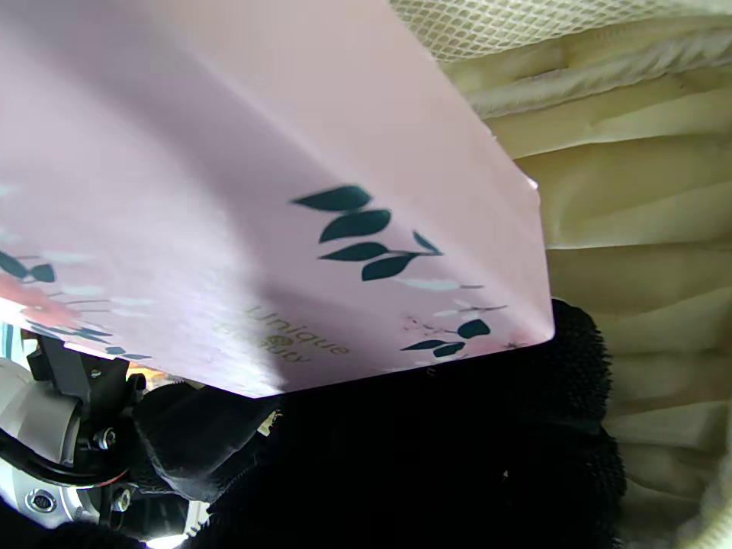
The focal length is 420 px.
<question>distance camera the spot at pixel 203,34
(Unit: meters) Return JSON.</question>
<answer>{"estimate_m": 0.040}</answer>
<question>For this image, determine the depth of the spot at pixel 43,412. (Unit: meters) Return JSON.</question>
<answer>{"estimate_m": 0.178}</answer>
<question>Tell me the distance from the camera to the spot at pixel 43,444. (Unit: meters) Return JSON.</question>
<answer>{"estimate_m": 0.173}</answer>
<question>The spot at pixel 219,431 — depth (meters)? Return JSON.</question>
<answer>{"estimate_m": 0.143}</answer>
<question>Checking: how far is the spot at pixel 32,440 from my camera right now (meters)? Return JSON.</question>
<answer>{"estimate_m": 0.173}</answer>
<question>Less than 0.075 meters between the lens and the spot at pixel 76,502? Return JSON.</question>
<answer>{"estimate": false}</answer>
